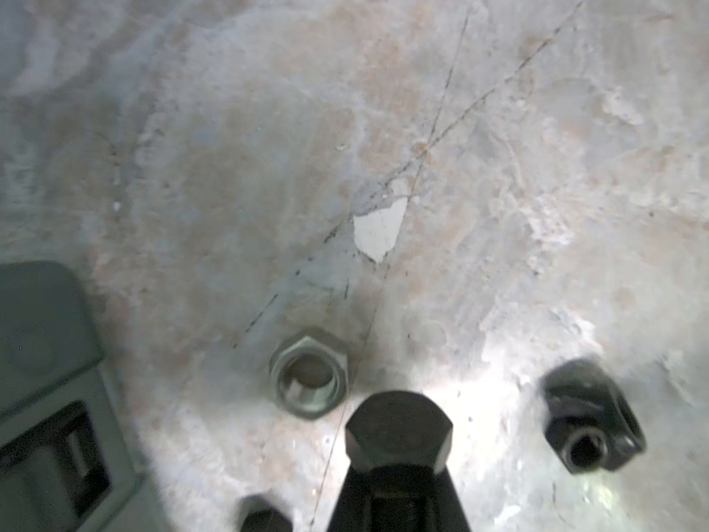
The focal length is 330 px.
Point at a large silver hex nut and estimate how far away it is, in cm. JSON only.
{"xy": [316, 395], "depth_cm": 10.9}
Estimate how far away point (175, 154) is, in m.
0.099
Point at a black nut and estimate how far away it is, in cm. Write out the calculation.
Position in the image: (398, 429)
Edges: (345, 431), (451, 432)
Apparent size = √((451 - 345)² + (432 - 431)²) = 106 px
Actual size ≈ 2.7 cm
Depth = focal length × actual size / apparent size = 330 × 2.7 / 106 = 8.4 cm
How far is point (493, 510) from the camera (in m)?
0.127
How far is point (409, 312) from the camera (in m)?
0.112
